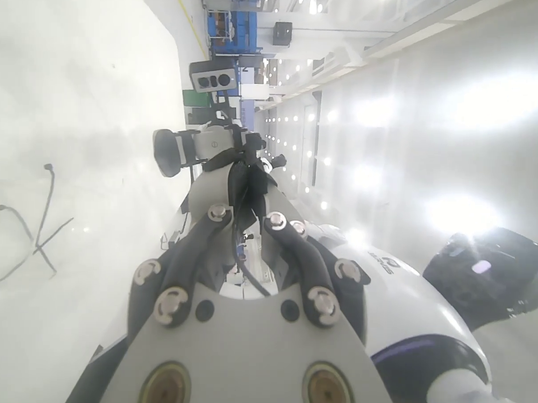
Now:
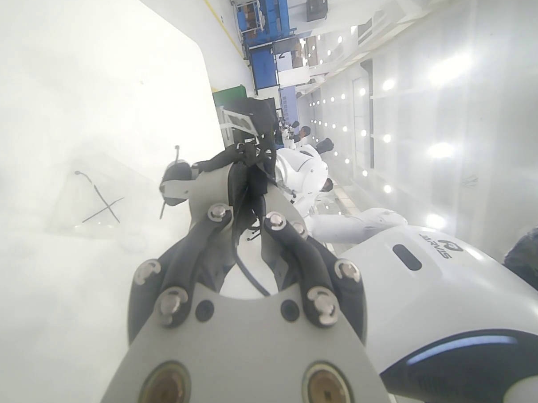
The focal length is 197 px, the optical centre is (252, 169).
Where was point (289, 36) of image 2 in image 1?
[255, 53]
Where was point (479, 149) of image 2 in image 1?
[391, 179]
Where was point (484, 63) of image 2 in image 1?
[399, 113]
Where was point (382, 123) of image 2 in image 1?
[324, 148]
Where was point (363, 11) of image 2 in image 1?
[319, 49]
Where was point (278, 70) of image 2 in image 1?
[241, 82]
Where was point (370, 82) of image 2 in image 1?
[318, 110]
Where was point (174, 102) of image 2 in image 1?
[145, 96]
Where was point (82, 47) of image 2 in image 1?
[51, 9]
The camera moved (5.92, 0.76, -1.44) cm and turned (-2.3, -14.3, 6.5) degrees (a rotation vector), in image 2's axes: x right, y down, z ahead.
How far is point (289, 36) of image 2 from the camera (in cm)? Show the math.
Match in image 1: (255, 53)
Lens distortion: small
With the camera's turn undone = (255, 53) rotated by (2.3, 14.3, -6.5) degrees = (291, 36)
Disparity in x = 291 - 289 = 2 px, too small to triangulate
Depth: about 478.0 cm
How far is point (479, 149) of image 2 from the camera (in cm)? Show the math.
Match in image 1: (391, 179)
Lens distortion: small
With the camera's turn undone = (391, 179) rotated by (2.3, 14.3, -6.5) degrees = (483, 149)
Disparity in x = 483 - 479 = 4 px, too small to triangulate
Depth: about 334.6 cm
